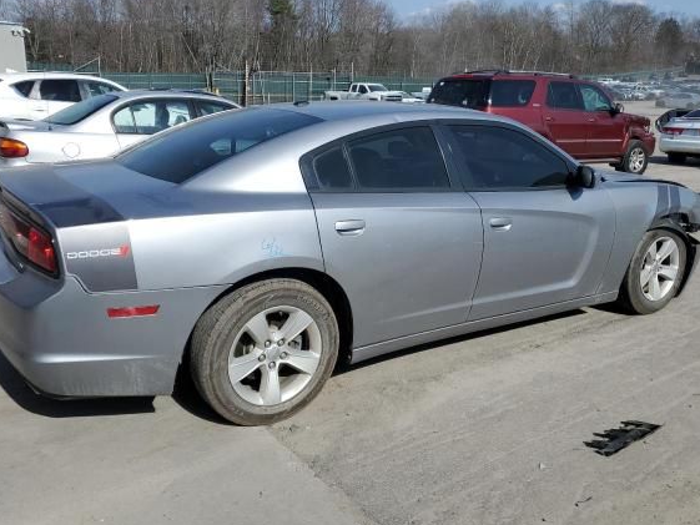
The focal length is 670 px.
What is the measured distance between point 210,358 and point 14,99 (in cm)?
973

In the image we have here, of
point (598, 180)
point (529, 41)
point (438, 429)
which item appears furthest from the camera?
point (529, 41)

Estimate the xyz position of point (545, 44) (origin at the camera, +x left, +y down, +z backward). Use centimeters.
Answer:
(-2332, -2599, -7892)

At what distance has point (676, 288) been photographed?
5.17 m

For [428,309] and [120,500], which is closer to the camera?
[120,500]

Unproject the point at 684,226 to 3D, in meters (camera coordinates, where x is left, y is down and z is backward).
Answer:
(-2.56, -0.28, -5.09)

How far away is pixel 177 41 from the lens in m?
59.1

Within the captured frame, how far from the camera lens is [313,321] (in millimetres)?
3301

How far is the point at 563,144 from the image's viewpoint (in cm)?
1192

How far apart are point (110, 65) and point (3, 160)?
55.2 meters

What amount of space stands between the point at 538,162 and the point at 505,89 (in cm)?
728

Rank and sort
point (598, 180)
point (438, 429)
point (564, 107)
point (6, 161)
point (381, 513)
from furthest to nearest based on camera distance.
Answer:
point (564, 107) → point (6, 161) → point (598, 180) → point (438, 429) → point (381, 513)

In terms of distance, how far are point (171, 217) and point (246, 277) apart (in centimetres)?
43

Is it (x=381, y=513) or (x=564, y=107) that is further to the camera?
(x=564, y=107)

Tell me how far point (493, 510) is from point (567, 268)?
2.04 m

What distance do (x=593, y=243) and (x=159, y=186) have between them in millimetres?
2777

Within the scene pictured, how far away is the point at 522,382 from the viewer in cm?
382

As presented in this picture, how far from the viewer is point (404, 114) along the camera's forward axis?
3.85 m

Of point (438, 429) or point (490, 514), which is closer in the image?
point (490, 514)

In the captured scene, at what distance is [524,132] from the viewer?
429cm

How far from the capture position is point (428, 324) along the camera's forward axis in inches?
149

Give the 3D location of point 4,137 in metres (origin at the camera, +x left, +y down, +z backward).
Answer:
(3.72, -1.34, -7.18)

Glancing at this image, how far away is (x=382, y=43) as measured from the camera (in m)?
66.8
